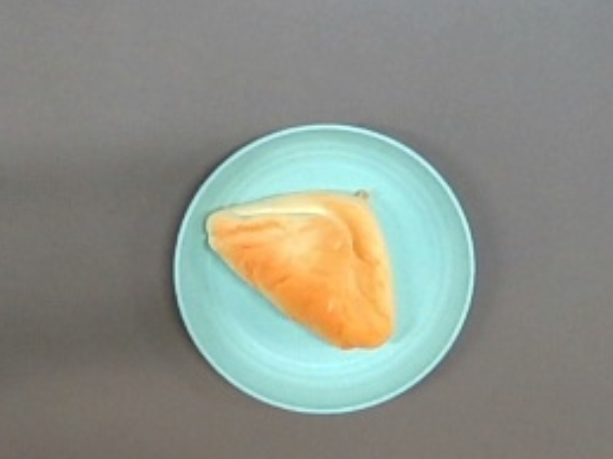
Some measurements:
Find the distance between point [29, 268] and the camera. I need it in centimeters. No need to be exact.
approximately 63 cm

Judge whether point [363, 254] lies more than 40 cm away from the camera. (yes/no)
yes

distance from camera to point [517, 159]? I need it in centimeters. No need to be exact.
approximately 62 cm

